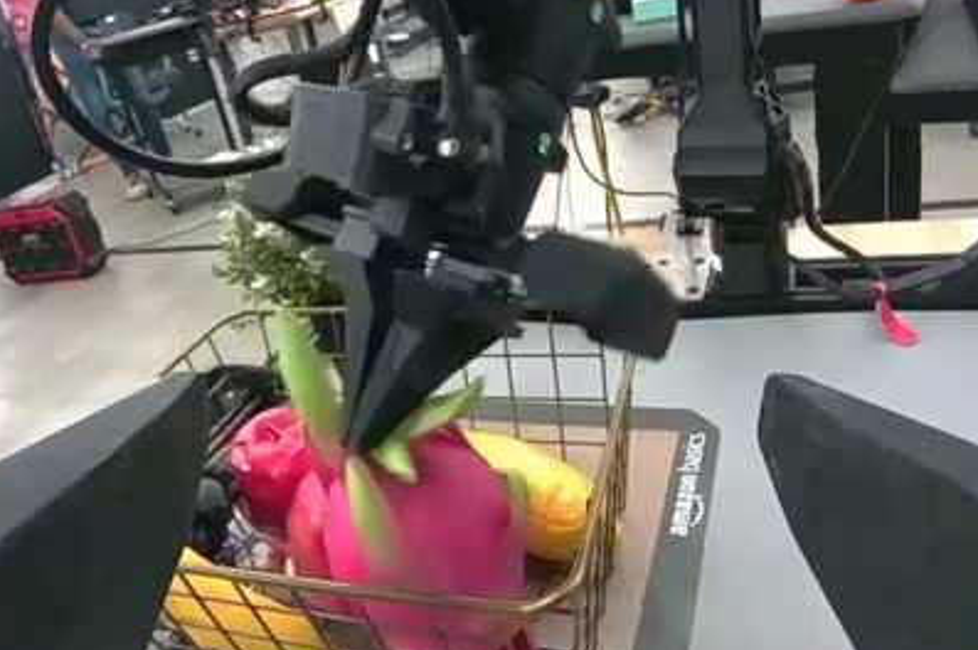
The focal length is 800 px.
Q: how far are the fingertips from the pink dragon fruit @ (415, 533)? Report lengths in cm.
22.8 cm
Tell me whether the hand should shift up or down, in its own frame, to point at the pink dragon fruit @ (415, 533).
down
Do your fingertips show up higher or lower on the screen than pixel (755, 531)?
higher
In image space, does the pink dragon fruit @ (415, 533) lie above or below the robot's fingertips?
below
